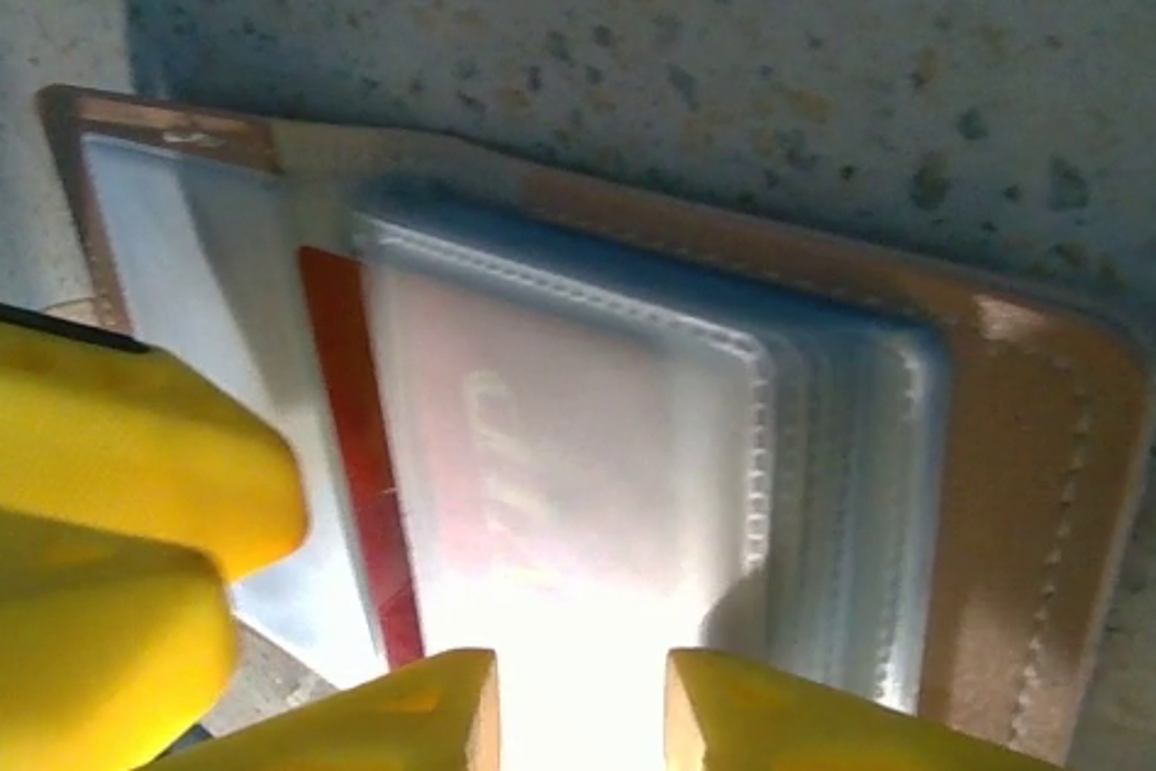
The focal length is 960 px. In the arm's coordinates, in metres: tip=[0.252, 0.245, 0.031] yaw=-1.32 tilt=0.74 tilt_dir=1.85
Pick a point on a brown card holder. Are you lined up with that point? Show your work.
Brown card holder: at (1054, 415)
Spot straight below the gripper: (637, 646)
Error right in the image ≈ 0.031 m
Error up in the image ≈ 0.035 m
Image right, in the arm's axes = (cos(yaw), sin(yaw)) = (cos(-1.32), sin(-1.32)) = (0.248, -0.969)
Image up, in the arm's axes = (-sin(yaw), cos(yaw)) = (0.969, 0.248)
Move = error right · image right + error up · image up = 0.031 · (0.248, -0.969) + 0.035 · (0.969, 0.248) = (0.042, -0.021) m
Goal = tip + move = (0.252, 0.245) + (0.042, -0.021) = (0.294, 0.224) m
Length of the move = √(0.042² + (-0.021)²) = 0.047 m
Lined up (within 0.02 m)? 0.047 ≥ 0.02, so no
